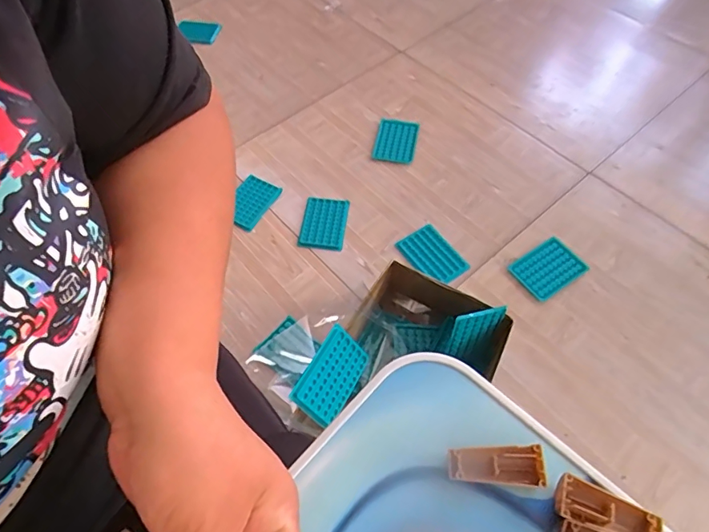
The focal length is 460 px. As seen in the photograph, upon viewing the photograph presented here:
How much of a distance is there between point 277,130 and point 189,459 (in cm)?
108.0

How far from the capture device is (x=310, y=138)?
1.127 m

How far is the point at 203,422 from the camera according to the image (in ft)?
0.649

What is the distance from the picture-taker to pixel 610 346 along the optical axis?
0.858m

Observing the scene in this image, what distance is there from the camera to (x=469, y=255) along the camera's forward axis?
3.152 ft

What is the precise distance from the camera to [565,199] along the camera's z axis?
1.026 meters

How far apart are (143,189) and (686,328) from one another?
953 millimetres

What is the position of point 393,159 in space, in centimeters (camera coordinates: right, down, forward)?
(9.1, -25.0, 108.1)

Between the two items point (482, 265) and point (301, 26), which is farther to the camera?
point (301, 26)

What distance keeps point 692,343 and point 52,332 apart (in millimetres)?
982

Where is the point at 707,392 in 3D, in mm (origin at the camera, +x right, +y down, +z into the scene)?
(612, 219, 821)

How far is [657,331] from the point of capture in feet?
2.820

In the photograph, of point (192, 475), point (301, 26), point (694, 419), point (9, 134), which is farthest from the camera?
point (301, 26)

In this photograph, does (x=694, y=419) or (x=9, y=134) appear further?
(x=694, y=419)

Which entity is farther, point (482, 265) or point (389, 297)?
point (482, 265)

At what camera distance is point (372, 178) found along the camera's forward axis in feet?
3.448

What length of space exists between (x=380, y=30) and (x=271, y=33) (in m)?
0.324

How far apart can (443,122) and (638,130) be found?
0.508 m

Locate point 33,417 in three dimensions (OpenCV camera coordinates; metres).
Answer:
(-0.139, 0.065, 0.194)

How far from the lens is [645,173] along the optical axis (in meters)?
1.116

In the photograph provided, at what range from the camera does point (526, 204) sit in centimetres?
101.6

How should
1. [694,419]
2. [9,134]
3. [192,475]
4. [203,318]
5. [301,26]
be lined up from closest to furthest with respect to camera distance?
[9,134]
[192,475]
[203,318]
[694,419]
[301,26]
